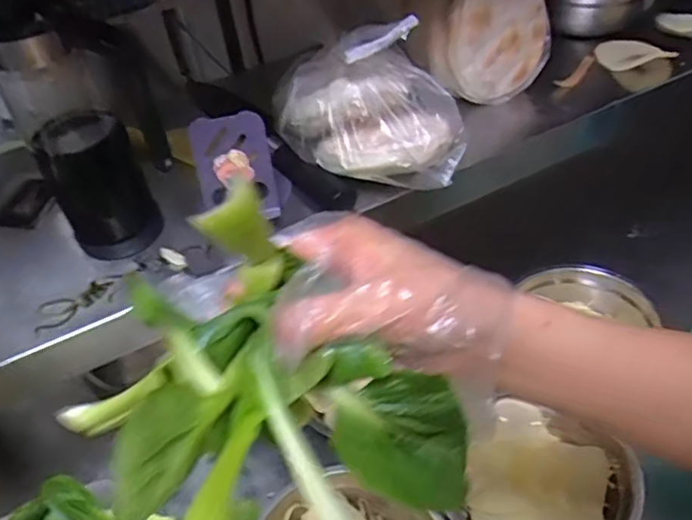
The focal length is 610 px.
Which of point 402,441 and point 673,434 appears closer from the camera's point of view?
point 402,441

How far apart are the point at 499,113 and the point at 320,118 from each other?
0.623 feet

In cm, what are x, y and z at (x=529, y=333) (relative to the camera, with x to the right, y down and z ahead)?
(8.9, 3.6, 29.2)

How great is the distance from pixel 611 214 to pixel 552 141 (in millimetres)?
281

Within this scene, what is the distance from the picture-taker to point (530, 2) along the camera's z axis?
57.8 centimetres

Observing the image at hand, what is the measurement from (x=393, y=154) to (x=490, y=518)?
360 mm

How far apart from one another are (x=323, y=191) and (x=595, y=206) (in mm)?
431

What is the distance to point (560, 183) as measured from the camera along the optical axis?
73.9 cm

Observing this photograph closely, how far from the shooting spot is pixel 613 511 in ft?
1.899

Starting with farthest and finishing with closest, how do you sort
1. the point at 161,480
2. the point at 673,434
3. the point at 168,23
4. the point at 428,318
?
1. the point at 168,23
2. the point at 673,434
3. the point at 428,318
4. the point at 161,480

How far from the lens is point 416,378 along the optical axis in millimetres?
265

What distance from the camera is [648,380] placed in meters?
0.316

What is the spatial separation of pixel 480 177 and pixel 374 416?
38.6 cm

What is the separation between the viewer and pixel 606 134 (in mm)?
635

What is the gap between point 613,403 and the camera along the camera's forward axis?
0.317 meters

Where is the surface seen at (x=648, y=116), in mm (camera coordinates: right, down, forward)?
(319, -148, 664)

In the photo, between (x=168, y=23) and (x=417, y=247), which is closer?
(x=417, y=247)

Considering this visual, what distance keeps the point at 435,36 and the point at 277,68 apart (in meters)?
0.241

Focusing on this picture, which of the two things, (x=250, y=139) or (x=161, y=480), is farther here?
(x=250, y=139)

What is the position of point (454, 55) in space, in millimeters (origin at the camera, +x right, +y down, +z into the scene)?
(97, -179, 570)

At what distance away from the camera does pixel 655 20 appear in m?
0.686

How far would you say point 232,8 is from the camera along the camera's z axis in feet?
2.340

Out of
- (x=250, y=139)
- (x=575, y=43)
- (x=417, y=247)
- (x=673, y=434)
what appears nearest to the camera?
(x=417, y=247)
